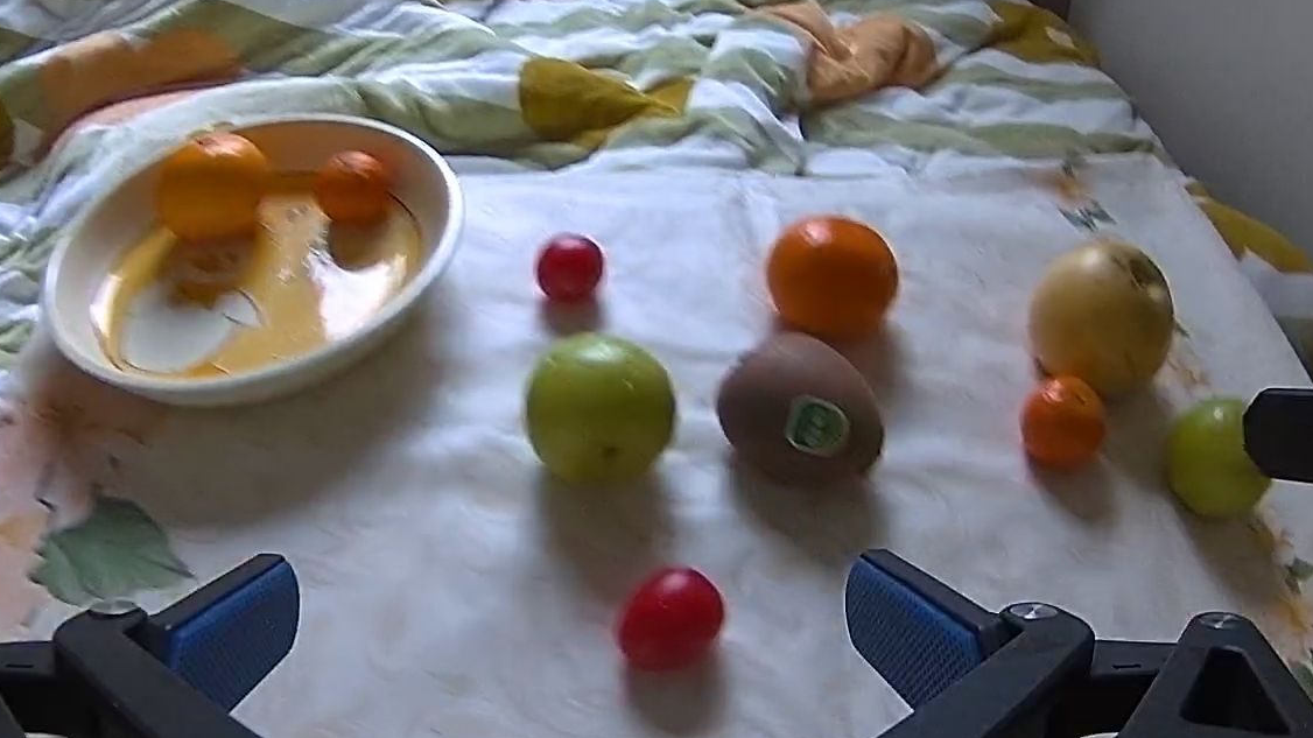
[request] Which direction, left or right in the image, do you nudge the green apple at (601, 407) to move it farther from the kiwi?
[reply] left
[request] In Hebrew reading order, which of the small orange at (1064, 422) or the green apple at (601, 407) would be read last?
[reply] the green apple
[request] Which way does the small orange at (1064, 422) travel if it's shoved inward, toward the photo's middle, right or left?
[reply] left
